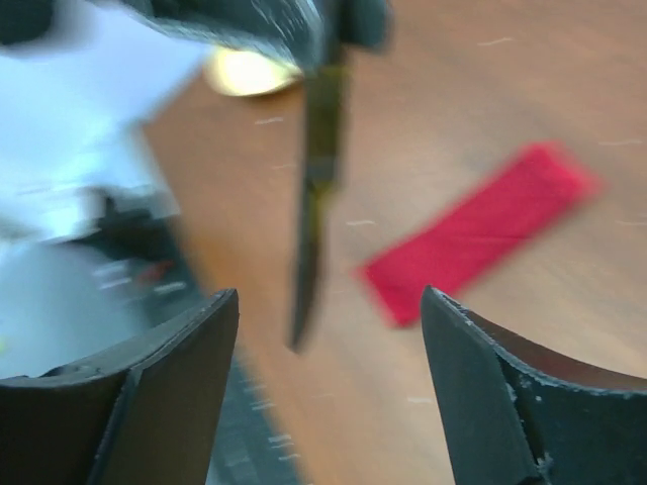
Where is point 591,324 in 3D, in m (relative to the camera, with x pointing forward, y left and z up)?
(0.369, -0.244, -0.071)

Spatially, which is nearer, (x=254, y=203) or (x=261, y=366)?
(x=261, y=366)

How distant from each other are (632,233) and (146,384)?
0.440 m

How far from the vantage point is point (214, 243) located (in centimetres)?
57.7

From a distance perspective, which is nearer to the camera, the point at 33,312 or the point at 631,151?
the point at 631,151

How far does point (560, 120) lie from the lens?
1.399 feet

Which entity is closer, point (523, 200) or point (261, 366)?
point (523, 200)

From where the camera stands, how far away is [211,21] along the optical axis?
0.445 ft

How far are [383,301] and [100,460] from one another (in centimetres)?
39.8

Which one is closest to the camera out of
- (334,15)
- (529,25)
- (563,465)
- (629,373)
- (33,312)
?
(563,465)

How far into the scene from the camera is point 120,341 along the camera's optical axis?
0.597 metres

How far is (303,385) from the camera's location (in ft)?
1.534

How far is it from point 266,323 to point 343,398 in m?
0.136

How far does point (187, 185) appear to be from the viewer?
630mm

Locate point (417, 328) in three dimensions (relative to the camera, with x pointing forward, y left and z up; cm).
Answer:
(43.2, -9.3, -8.7)

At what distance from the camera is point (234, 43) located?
0.432ft

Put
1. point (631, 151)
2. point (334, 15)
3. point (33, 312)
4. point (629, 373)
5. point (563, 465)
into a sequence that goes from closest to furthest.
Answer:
point (563, 465), point (334, 15), point (629, 373), point (631, 151), point (33, 312)

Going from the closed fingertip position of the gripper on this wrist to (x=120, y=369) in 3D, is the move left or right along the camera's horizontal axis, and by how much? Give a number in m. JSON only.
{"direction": "left", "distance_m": 0.038}

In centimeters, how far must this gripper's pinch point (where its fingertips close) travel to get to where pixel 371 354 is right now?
31.5

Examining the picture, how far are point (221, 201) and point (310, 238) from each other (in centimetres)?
45.2

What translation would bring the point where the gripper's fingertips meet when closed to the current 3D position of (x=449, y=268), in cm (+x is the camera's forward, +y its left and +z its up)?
(27.7, -12.8, -0.3)

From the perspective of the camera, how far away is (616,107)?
1.338ft

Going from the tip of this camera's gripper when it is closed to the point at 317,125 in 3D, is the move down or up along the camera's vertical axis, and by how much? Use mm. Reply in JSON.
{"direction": "up", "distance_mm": 61}

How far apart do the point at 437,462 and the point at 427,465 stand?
0.011 meters

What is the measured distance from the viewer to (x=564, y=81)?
436 mm

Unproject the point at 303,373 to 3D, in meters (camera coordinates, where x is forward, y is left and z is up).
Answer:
(0.471, 0.033, -0.148)

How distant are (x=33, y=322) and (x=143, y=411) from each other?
0.793 metres
